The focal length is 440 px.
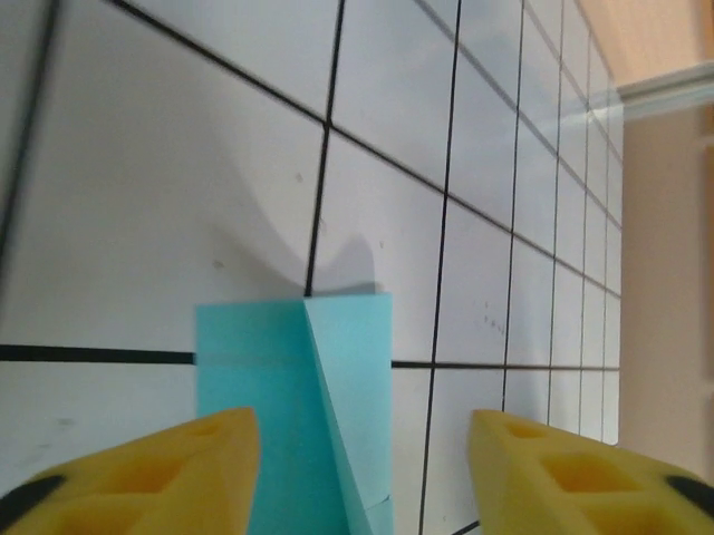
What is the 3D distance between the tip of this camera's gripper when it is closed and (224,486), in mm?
31

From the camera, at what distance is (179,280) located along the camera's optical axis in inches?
5.42

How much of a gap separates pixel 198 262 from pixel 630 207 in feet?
2.38

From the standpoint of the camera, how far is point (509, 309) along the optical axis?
0.33 metres

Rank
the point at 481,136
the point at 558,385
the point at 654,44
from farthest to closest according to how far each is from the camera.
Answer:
1. the point at 654,44
2. the point at 558,385
3. the point at 481,136

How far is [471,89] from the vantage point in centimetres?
28.9

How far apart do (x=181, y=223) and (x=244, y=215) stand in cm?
2.4

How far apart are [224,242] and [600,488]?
124 millimetres

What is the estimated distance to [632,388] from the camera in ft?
2.09

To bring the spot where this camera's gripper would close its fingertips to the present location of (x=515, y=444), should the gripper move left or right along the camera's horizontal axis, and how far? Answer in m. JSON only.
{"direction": "right", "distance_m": 0.026}

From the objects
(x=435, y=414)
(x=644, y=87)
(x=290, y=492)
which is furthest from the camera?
(x=644, y=87)

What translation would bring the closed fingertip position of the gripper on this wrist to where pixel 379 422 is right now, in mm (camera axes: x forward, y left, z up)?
(117, -10, -39)

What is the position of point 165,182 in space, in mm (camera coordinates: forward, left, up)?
(135, 58, 27)

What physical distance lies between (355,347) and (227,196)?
0.289 ft

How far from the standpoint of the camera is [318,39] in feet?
0.61

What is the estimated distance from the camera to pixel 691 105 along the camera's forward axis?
653mm

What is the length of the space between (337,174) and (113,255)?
9.9 centimetres

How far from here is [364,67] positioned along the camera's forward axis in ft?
0.68

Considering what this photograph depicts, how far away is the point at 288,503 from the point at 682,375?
0.65 meters

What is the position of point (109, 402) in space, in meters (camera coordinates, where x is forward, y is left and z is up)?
(0.122, 0.068, -0.037)

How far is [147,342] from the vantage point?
0.427 ft

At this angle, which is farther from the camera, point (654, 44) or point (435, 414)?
point (654, 44)

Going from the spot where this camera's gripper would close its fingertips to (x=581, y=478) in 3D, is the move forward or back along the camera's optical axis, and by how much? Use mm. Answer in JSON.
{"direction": "back", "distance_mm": 21}

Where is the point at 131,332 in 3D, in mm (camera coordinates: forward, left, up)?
(126, 65, -18)

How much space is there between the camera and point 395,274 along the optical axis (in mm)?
222

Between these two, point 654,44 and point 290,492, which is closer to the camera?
point 290,492

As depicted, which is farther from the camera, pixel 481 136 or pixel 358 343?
pixel 481 136
